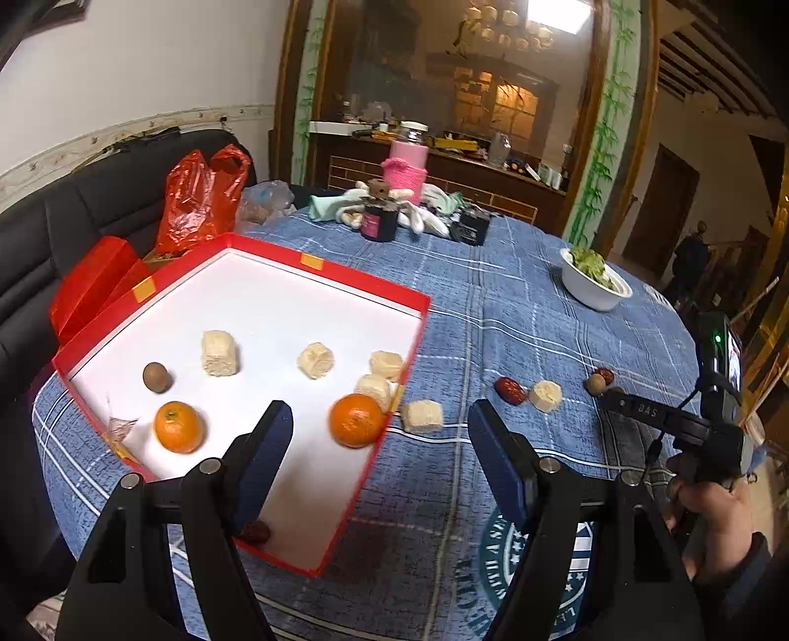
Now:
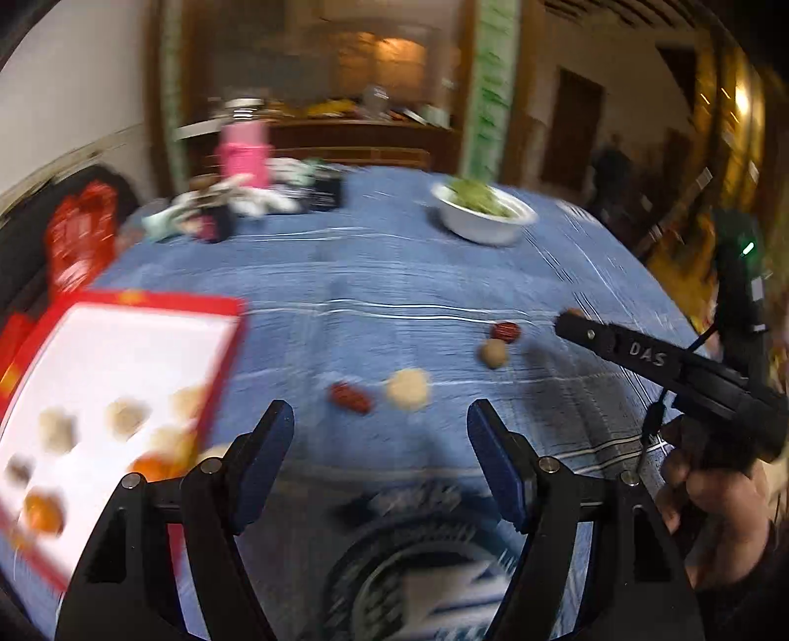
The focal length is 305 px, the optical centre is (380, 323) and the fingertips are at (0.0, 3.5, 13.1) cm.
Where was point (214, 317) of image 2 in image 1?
[403, 304]
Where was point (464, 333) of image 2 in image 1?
[576, 369]
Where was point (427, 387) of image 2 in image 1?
[557, 397]
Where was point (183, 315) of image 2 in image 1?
[368, 294]
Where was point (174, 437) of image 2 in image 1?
[387, 386]
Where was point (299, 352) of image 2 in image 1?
[468, 350]
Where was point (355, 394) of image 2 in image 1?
[515, 389]
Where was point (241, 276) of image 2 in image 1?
[411, 278]
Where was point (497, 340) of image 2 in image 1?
[600, 378]
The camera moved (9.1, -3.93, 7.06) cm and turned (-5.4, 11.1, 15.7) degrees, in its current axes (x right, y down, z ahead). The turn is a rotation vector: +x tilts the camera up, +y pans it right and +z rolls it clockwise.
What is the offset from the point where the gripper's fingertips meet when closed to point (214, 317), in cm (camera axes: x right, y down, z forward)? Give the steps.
Match in image 1: (403, 304)
Lens distortion: too large to triangulate
Estimated depth ≈ 23.6 cm
Right of the camera ≈ -14.3 cm
Down from the camera ≈ -0.5 cm
Offset = (right, down, depth) - fingertips = (-14.3, -0.5, 23.6) - (0.0, 3.5, 13.1) = (-14.3, -4.0, 10.5) cm
Between the fingers? no
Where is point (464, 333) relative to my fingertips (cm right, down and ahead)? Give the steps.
Match in image 1: (576, 369)
Lens distortion: too large to triangulate
Estimated depth ≈ 25.6 cm
Right of the camera ≈ 7.3 cm
Down from the camera ≈ 0.9 cm
Offset = (right, down, depth) - fingertips = (7.3, 0.9, 25.6) - (0.0, 3.5, 13.1) = (7.3, -2.6, 12.5) cm
Between the fingers? no
